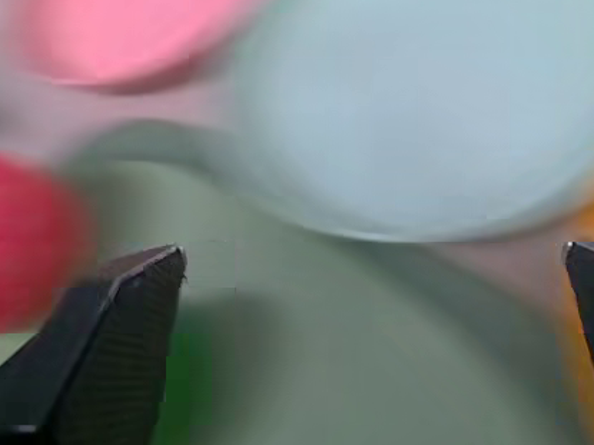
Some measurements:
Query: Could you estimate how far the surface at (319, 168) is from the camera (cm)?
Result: roughly 23.4 cm
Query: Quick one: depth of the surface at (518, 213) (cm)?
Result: roughly 19.8 cm
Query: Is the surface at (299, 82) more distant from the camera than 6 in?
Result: yes
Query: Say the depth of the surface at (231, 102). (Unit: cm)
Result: roughly 27.3 cm
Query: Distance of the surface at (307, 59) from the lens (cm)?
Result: roughly 26.6 cm
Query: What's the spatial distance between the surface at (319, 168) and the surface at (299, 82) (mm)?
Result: roughly 51 mm
